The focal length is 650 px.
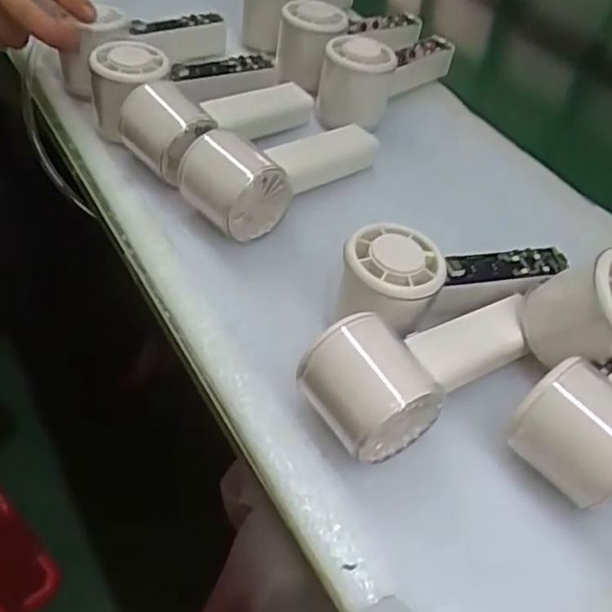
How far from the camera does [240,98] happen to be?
51.2 centimetres

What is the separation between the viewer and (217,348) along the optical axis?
386 mm

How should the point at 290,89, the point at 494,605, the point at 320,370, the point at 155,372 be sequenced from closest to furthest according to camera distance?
the point at 494,605 < the point at 320,370 < the point at 290,89 < the point at 155,372

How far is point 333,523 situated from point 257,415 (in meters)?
0.071

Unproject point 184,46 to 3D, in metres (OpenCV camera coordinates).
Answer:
(-0.109, -0.231, 0.581)

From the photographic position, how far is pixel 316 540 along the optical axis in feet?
1.029

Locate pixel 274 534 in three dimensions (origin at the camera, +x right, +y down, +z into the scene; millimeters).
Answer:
(-25, 181, 519)

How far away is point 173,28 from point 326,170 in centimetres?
21.7

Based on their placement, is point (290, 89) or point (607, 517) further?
point (290, 89)

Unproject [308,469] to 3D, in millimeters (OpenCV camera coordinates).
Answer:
(1, 84, 333)

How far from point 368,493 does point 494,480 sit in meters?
0.063

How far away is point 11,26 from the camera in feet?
1.588

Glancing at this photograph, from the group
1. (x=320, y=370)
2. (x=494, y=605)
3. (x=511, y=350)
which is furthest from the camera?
(x=511, y=350)

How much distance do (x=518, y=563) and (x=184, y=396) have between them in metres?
1.004

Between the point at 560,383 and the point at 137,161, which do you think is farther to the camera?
the point at 137,161

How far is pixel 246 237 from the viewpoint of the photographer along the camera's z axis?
17.27 inches

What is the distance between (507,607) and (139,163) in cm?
37.9

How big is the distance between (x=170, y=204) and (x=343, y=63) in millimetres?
174

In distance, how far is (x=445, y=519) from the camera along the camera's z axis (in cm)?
30.9

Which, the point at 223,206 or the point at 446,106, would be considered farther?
the point at 446,106

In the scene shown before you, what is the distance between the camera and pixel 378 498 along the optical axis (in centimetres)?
32.2

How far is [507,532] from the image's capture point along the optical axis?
30.6cm

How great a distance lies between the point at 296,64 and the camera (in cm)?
56.5
